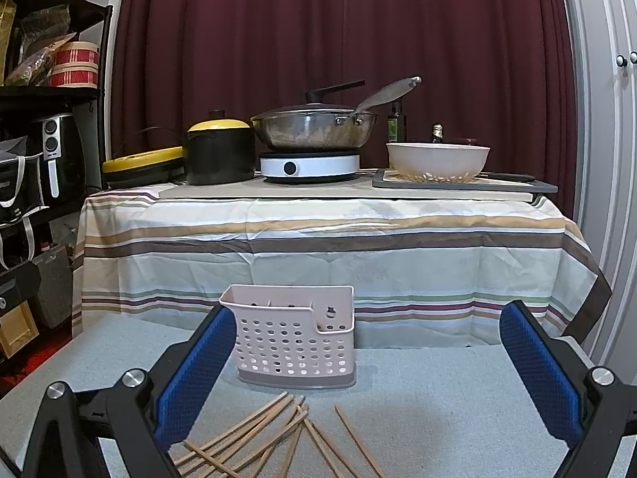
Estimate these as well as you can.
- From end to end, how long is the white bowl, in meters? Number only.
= 0.207
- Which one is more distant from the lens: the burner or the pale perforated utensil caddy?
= burner
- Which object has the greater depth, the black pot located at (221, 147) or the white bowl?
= black pot
